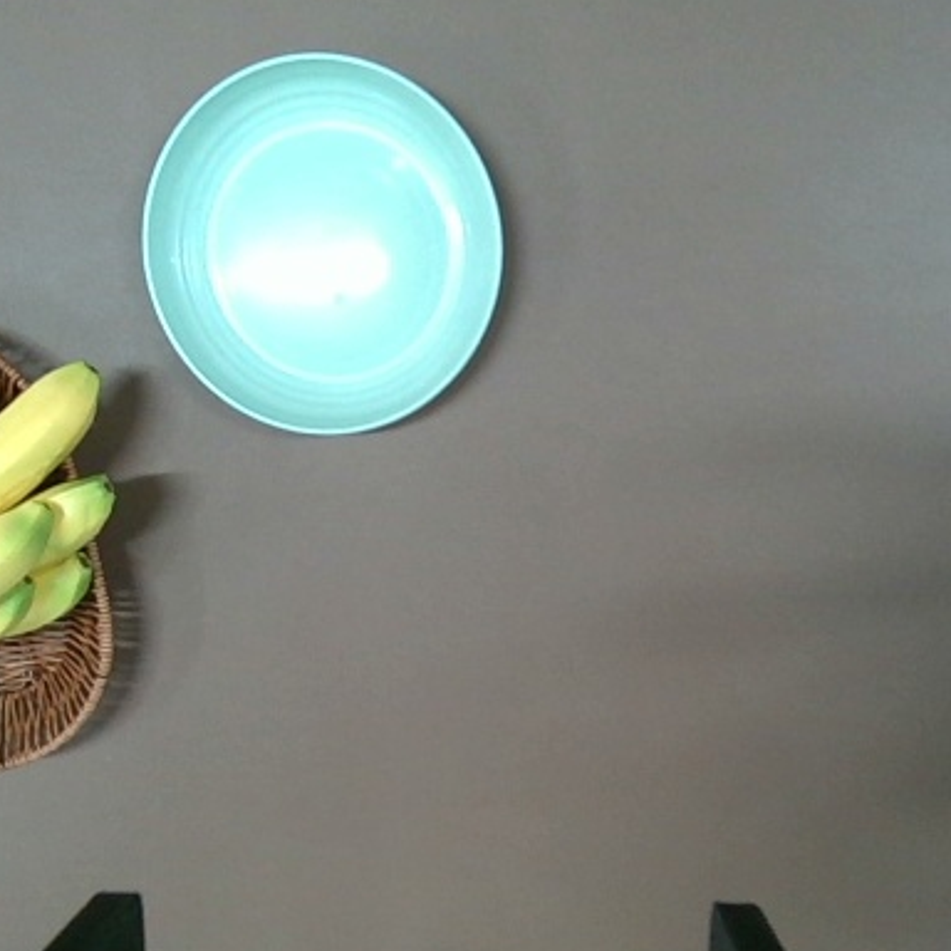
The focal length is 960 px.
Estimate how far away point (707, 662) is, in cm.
59.5
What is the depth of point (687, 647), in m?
0.593
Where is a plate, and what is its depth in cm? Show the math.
Pixel: (323, 224)
Edges: (323, 53), (323, 432)
Apparent size = 432 - 53 = 379 px
True size ≈ 19.7 cm
Distance = focal length × true size / apparent size = 960 × 19.7 / 379 = 49.9 cm
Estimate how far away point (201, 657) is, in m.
0.612
